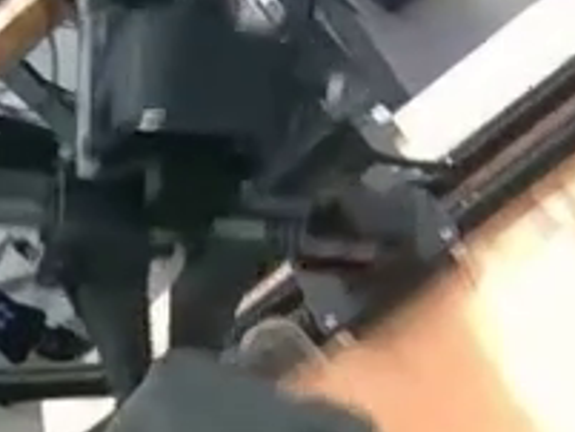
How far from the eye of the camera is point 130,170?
12.59 inches

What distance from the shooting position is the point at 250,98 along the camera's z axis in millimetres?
308

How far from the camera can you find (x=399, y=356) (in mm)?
700

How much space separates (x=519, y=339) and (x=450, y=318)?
0.231 feet

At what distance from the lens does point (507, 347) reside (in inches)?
25.15

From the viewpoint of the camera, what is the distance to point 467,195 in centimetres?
74.6

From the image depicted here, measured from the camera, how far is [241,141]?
0.312 metres

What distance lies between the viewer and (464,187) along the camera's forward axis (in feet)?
2.474

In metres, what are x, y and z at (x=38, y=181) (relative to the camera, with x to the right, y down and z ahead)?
(-0.082, -0.010, 0.324)

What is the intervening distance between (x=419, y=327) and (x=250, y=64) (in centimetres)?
43.8

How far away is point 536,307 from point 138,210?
0.400 m

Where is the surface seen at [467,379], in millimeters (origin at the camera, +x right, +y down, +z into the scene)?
(128, 115, 641)

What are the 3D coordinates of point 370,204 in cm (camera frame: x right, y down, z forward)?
(3.3, -0.4, 36.5)

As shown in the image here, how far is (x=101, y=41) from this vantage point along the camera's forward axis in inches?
13.12

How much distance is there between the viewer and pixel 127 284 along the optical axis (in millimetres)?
336
